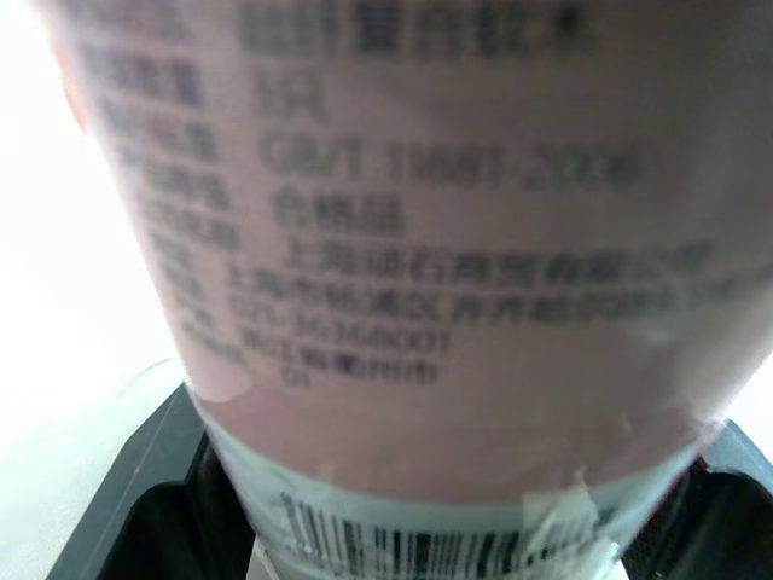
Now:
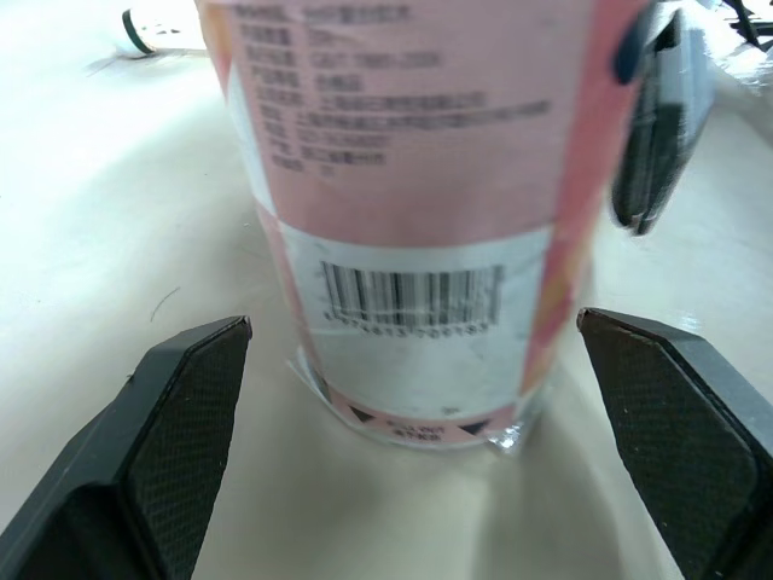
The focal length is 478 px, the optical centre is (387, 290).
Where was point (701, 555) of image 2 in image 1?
on the gripper
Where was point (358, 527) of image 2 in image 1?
out of view
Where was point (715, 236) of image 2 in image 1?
out of view
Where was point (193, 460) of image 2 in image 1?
on the gripper
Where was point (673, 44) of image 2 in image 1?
out of view
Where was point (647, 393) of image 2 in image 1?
on the gripper
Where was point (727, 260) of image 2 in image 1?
out of view
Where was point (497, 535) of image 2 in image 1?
out of view
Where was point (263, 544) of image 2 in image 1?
out of view
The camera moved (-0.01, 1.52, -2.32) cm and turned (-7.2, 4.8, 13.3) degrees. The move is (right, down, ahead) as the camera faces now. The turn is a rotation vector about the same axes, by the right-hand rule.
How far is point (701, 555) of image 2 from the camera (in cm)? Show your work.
Match in image 1: it moves with the camera, so can't triangulate
Depth by eye: about 6.2 cm
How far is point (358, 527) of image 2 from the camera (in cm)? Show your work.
Match in image 1: out of view, so can't triangulate
Depth by eye: about 8.6 cm
